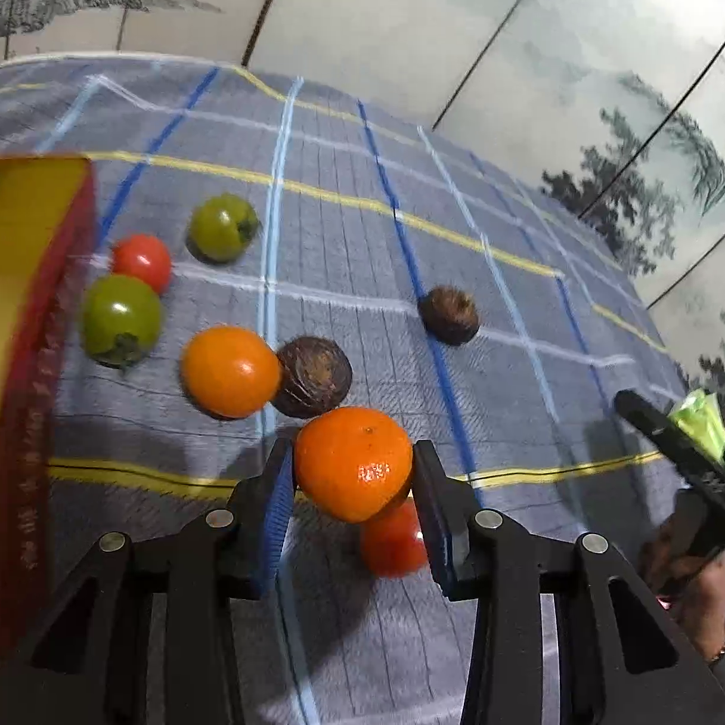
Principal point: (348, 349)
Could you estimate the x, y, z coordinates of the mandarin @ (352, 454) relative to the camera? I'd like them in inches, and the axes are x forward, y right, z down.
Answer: (4.0, 0.0, 1.1)
